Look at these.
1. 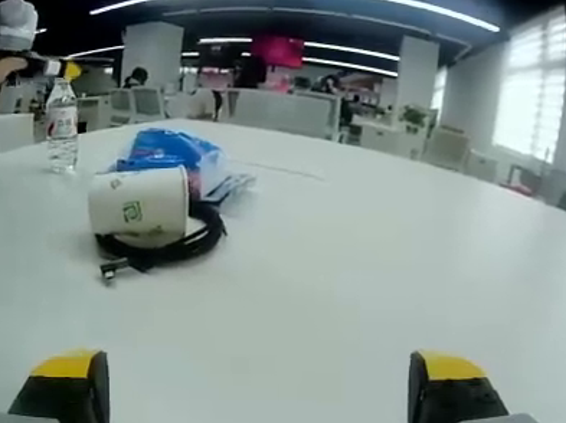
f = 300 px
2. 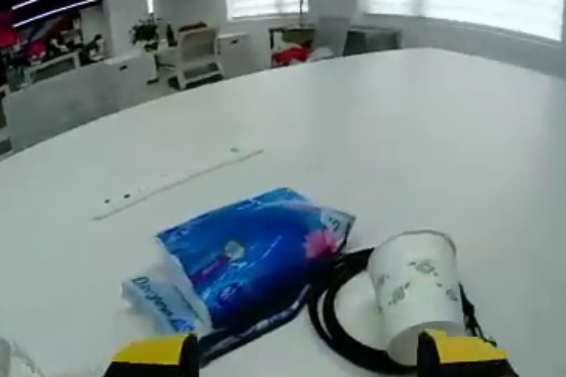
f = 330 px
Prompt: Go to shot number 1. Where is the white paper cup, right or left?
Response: left

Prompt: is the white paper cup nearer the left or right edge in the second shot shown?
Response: right

